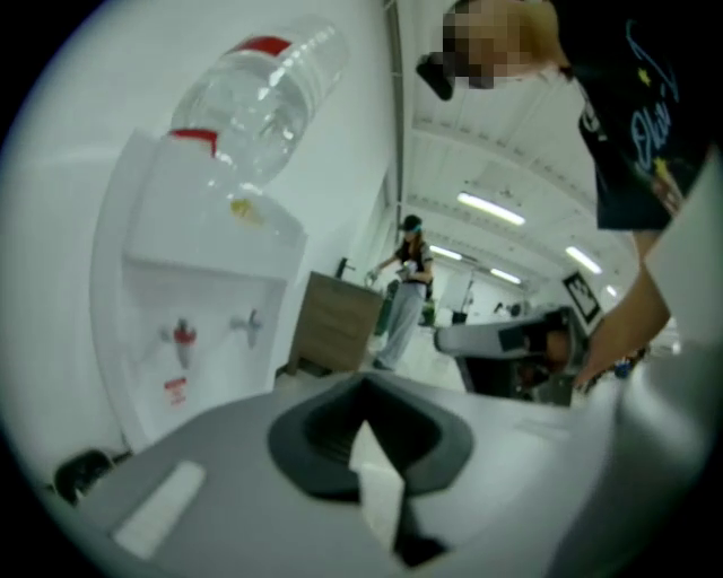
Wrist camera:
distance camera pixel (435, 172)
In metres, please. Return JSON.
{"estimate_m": 2.36}

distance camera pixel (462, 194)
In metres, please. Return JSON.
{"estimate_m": 2.19}

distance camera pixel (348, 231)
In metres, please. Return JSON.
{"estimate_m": 1.40}

